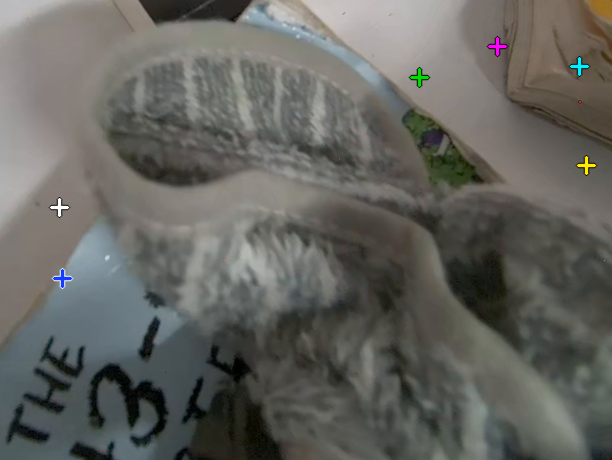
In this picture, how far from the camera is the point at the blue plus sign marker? About 3.3 inches
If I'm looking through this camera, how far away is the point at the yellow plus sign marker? About 7.0 inches
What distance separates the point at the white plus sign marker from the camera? About 3.8 inches
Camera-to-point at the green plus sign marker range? About 5.8 inches
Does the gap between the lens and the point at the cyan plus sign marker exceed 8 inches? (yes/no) No
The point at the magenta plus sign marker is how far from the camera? About 6.5 inches
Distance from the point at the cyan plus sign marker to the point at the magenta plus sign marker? About 1.1 inches
